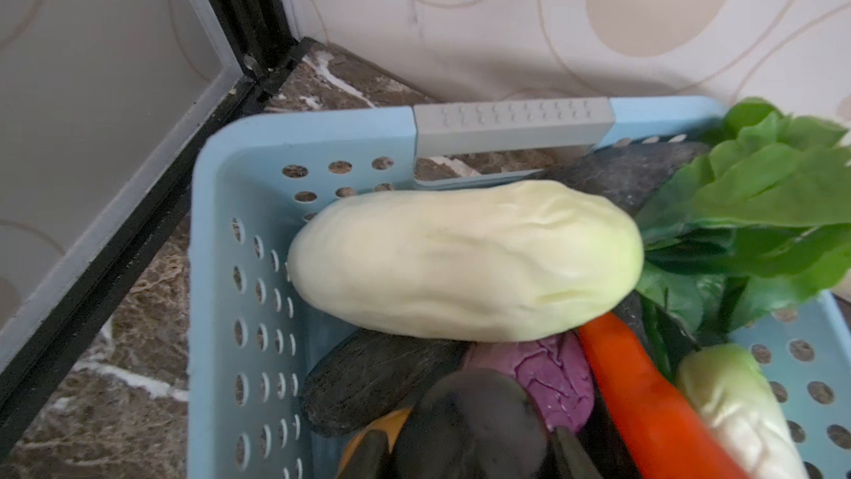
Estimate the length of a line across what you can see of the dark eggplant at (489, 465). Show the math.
Actual size ≈ 3.5 cm
Opposite edges: (392, 465), (553, 465)
Size in pixels = 553 - 392 = 161 px
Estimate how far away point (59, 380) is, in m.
0.147
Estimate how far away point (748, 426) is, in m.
0.127
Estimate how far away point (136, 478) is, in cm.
14.0
